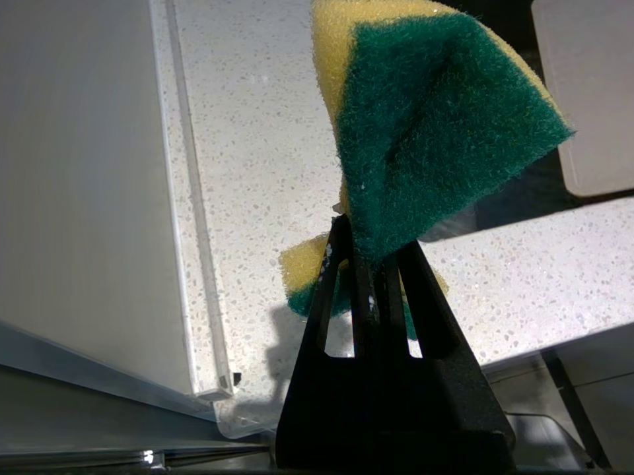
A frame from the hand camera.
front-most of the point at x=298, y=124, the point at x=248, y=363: the point at x=248, y=363
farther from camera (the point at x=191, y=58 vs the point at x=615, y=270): the point at x=191, y=58
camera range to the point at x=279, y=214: 14 inches
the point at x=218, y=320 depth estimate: 12 inches
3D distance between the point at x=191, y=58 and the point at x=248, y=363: 12 inches
